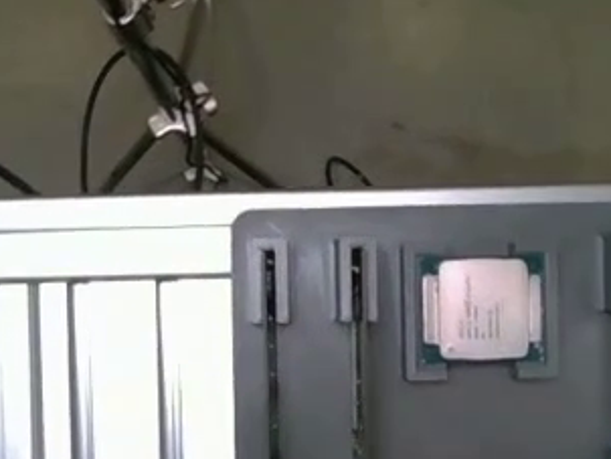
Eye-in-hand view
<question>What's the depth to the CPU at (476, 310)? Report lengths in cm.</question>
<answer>Roughly 33.4 cm.</answer>
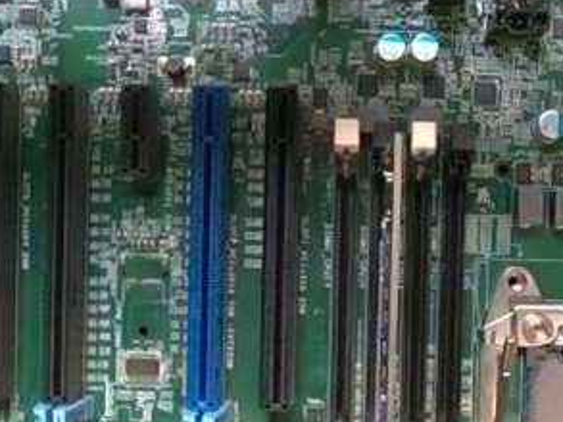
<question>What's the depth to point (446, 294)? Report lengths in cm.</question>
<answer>Roughly 21.2 cm.</answer>
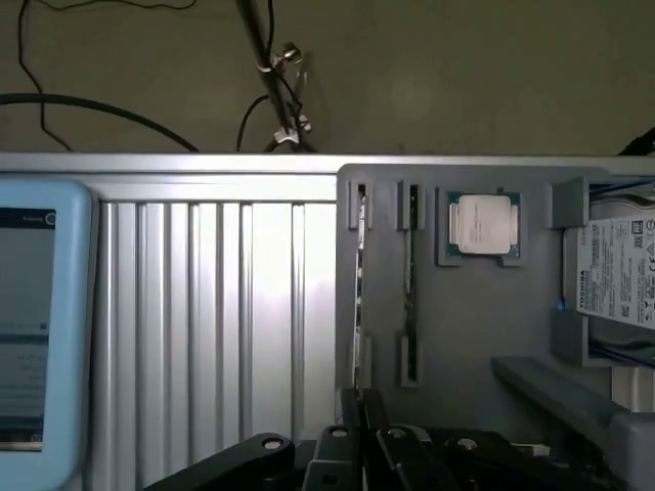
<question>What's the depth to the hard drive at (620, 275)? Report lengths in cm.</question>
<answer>Roughly 23.7 cm.</answer>
